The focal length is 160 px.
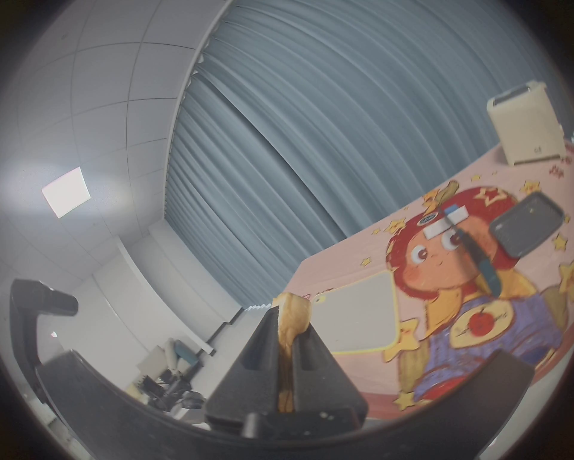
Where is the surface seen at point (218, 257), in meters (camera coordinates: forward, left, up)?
(2.511, 1.171, -0.467)

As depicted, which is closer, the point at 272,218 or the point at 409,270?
the point at 409,270

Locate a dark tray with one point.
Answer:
(527,223)

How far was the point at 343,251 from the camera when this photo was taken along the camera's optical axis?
1.940ft

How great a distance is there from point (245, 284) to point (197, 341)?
1.441m

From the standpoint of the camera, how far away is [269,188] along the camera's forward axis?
1326 mm

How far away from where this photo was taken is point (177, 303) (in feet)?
8.882

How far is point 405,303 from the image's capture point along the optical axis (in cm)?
22.4

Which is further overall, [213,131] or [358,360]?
[213,131]

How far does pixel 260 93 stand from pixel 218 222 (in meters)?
1.587

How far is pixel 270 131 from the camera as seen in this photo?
3.440ft

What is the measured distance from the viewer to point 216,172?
1545 millimetres

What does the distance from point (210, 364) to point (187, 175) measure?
3.044 meters

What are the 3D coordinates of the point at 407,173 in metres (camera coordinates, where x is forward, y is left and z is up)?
(0.778, -0.747, 0.351)

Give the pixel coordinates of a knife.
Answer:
[485, 273]

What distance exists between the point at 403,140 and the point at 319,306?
0.992m

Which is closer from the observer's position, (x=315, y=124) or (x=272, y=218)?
(x=315, y=124)

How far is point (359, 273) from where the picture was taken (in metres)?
0.405

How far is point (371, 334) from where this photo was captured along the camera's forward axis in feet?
0.737
